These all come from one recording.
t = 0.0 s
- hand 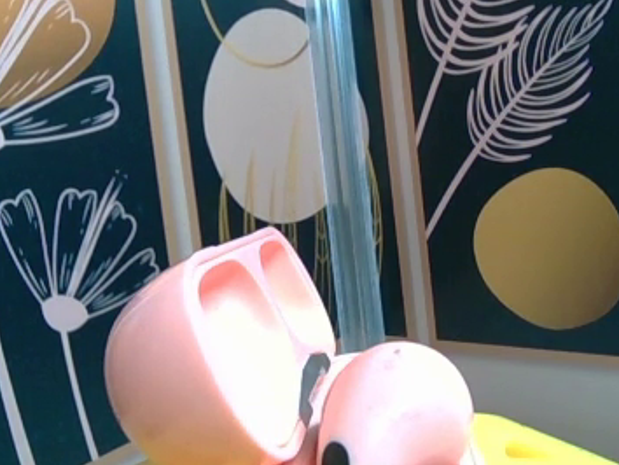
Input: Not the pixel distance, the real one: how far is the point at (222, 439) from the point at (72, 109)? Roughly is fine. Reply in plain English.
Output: In the real scene, the point at (222, 439) and the point at (72, 109) are separated by 0.60 m, point to point.
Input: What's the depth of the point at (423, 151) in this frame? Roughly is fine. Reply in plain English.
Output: The z-distance from the camera to the point at (423, 151) is 0.82 m.
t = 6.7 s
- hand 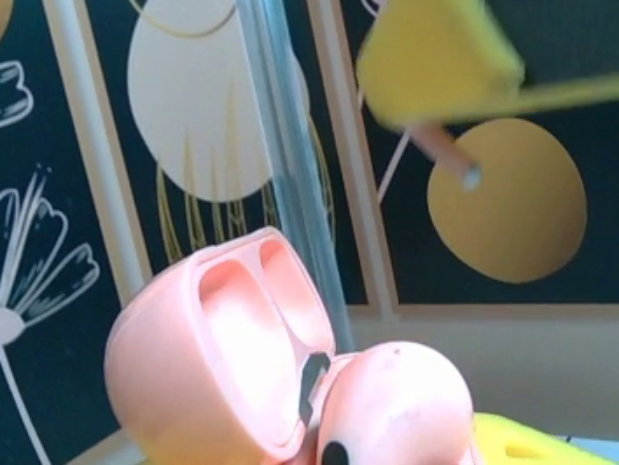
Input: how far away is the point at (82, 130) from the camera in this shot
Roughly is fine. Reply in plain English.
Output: Relative to the camera, the point at (82, 130) sits at a depth of 0.64 m.
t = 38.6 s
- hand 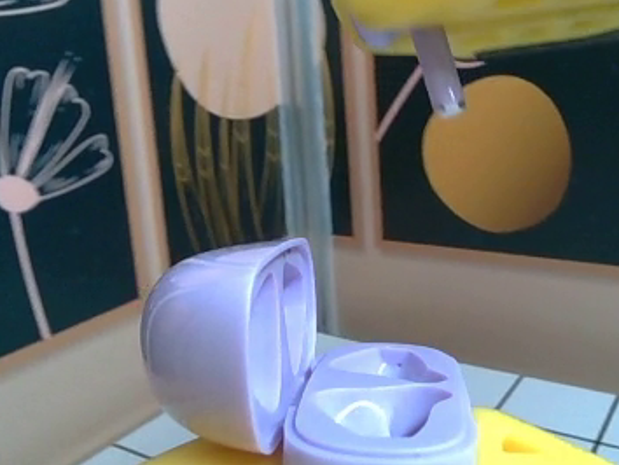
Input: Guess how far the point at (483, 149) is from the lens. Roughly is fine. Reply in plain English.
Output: Measured from the camera, the point at (483, 149) is 0.78 m away.
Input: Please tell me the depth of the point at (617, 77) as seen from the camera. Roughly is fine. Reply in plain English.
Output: The depth of the point at (617, 77) is 0.67 m.
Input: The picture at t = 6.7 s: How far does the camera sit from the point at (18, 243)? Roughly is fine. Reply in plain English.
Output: By my estimate, the point at (18, 243) is 0.58 m from the camera.
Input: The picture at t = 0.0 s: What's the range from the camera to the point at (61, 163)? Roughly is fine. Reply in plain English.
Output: In camera coordinates, the point at (61, 163) has a depth of 0.61 m.
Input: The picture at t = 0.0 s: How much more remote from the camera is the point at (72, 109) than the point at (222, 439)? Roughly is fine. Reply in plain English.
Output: The point at (72, 109) is more remote from the camera than the point at (222, 439) by 0.56 m.
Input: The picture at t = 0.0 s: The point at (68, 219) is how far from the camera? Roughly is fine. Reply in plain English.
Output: The point at (68, 219) appears at a camera distance of 0.61 m.
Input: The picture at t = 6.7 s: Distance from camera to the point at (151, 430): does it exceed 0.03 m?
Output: yes
